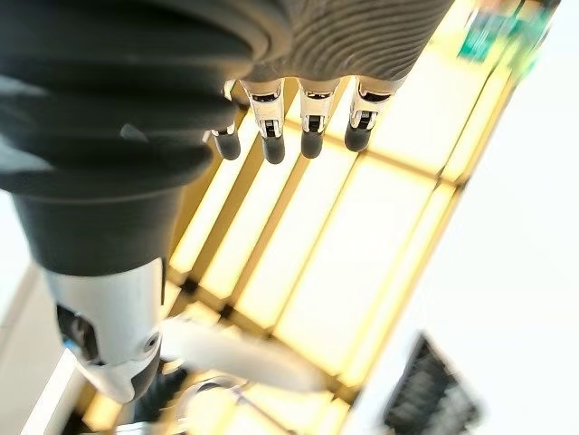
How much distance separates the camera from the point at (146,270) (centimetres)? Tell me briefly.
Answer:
The distance from the camera to the point at (146,270) is 7.1 cm.
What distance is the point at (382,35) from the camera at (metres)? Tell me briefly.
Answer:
From the lens, the point at (382,35) is about 0.077 m away.
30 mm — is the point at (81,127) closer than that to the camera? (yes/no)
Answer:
No.
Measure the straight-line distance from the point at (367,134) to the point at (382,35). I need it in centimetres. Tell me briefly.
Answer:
Between the point at (367,134) and the point at (382,35), the distance is 9.2 cm.
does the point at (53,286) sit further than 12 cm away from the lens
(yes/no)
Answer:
No.
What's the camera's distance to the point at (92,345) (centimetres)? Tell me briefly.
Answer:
The camera is separated from the point at (92,345) by 8.0 cm.
